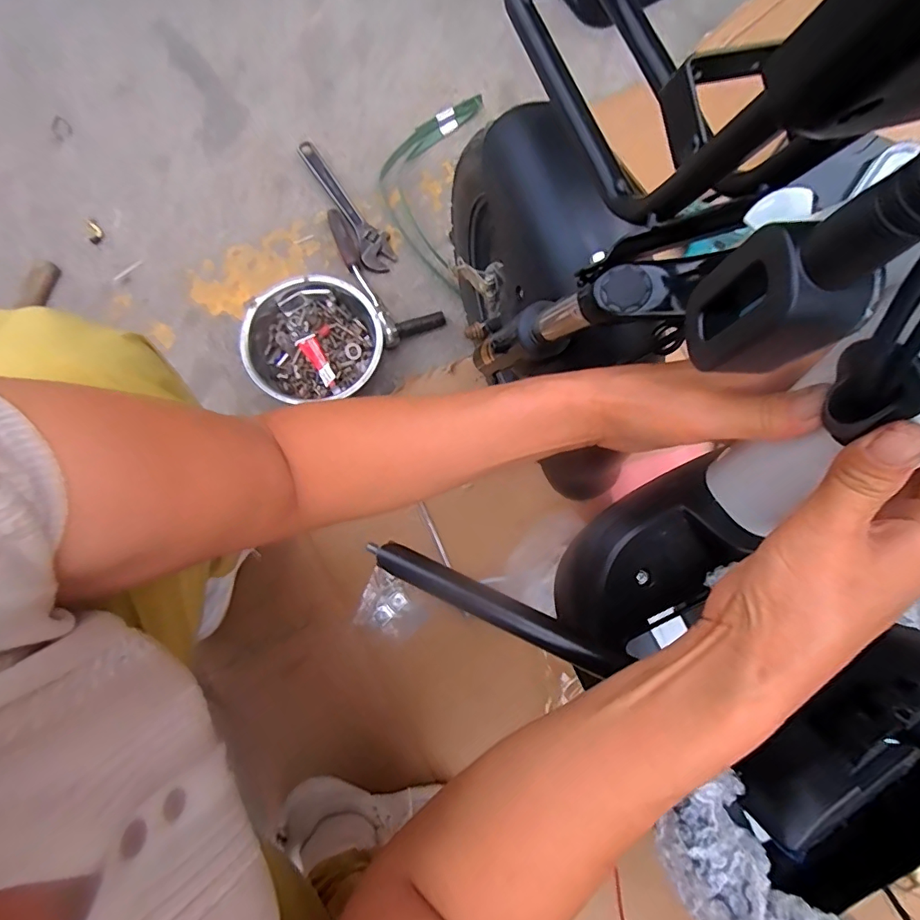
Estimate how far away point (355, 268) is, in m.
0.73
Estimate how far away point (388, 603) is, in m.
0.67
